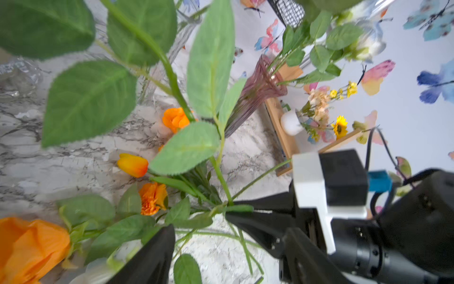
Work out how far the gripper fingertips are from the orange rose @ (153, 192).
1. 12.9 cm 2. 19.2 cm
2
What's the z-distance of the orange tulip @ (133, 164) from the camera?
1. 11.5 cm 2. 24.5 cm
2
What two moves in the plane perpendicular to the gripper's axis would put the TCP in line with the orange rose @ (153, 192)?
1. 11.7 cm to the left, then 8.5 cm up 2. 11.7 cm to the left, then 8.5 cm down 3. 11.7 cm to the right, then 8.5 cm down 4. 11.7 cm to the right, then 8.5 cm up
2
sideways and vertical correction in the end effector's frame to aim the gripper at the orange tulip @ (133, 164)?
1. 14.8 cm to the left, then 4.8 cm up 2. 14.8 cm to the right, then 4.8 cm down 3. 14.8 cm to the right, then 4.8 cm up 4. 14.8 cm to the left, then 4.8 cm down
4
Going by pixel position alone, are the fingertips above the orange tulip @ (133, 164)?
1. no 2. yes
1
